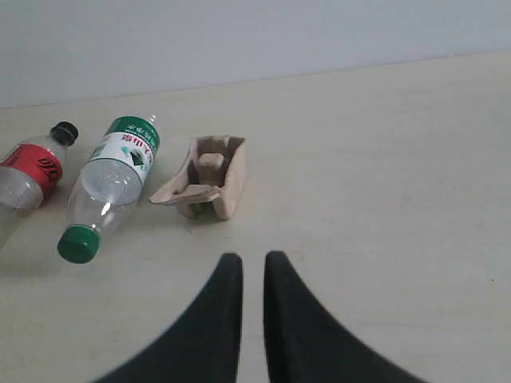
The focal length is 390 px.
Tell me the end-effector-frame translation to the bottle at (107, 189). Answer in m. Left by 0.140 m, down by 0.076 m, forward by 0.258 m.
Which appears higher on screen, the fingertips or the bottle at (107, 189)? The bottle at (107, 189).
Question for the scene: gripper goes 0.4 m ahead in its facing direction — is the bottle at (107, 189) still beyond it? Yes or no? No.
